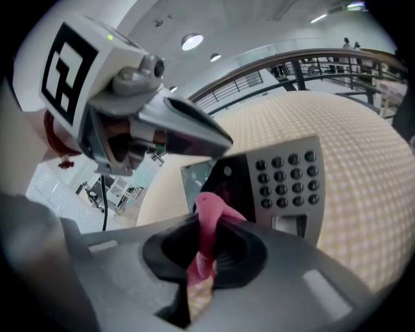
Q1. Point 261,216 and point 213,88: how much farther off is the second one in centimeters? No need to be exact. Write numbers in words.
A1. sixty-one centimetres

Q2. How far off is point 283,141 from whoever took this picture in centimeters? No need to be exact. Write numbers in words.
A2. twenty-one centimetres

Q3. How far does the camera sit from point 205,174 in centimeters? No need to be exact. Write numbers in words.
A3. twelve centimetres

